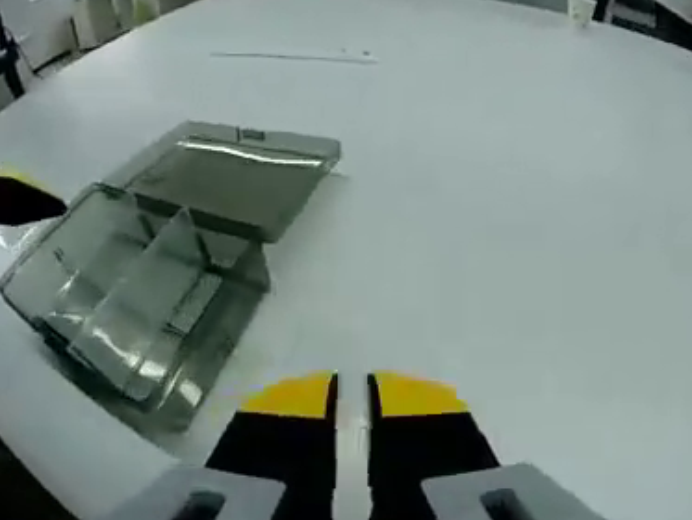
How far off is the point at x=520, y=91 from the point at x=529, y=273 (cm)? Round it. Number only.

30

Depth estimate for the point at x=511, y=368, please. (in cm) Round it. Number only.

20

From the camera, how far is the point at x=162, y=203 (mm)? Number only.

242

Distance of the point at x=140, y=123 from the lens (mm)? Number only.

419

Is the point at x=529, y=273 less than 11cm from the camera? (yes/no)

no

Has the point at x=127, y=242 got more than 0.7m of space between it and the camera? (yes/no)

no

